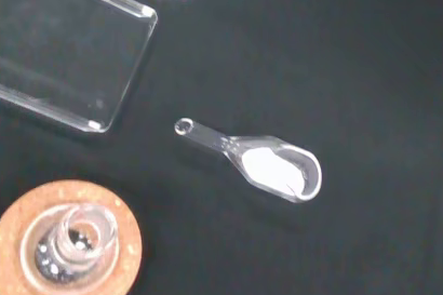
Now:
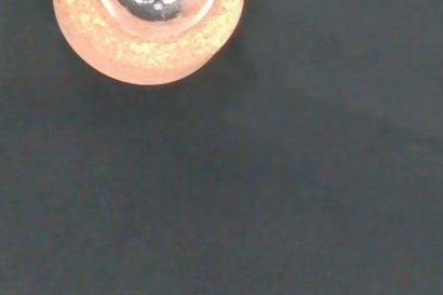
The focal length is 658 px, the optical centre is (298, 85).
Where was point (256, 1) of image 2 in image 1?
[156, 251]
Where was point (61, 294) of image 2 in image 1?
out of view
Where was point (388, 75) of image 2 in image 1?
out of view
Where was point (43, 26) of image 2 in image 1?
out of view
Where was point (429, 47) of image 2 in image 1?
[299, 282]
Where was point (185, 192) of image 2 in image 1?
out of view
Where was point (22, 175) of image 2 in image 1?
out of view
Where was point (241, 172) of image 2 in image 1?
out of view
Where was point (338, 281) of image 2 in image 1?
out of view
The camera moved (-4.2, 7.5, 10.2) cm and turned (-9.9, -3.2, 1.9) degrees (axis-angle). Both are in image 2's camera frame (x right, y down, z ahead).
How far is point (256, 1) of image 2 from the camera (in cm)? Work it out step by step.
Match in image 1: (156, 251)
Lens distortion: small
With the camera's turn undone = (156, 251) rotated by (9.9, 3.2, -1.9) degrees = (201, 137)
Parallax in y = 137 − 1 = 136 px
Pixels from centre = 137 − 85 = 52 px
Depth = (focal length × move down − pixels from centre × move ahead) / parallax = (658 × 7.5 − 52 × 10.2) / 136 = (4935 − 530.4) / 136 = 4404.6 / 136 = 32.4 cm
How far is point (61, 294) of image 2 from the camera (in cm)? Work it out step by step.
Match in image 1: out of view, so can't triangulate
Depth ≈ 26.9 cm
